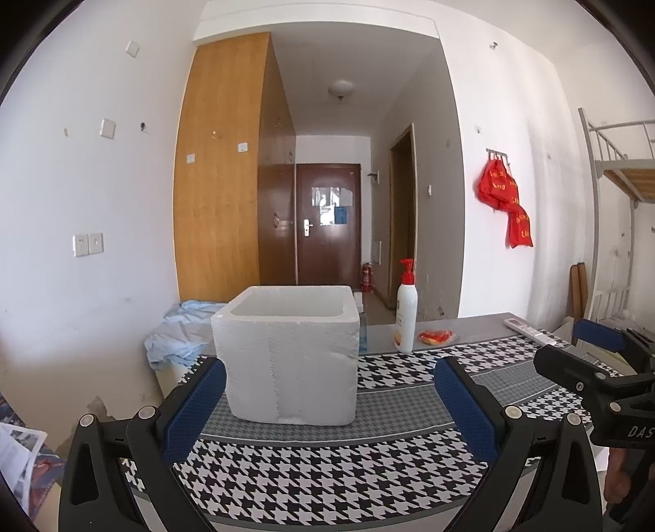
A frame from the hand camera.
How far away does the point at x=267, y=464 sit from the point where this was shot? Tell me briefly. The depth is 0.24 m.
Camera-to-point at x=228, y=366 range? Tell me briefly. Its depth is about 0.29 m.
Need to know if the point at x=429, y=106 is further from the camera than the point at x=192, y=127. Yep.
What's the depth of the point at x=176, y=269 in this frame? Tell me briefly. Approximately 1.44 m.
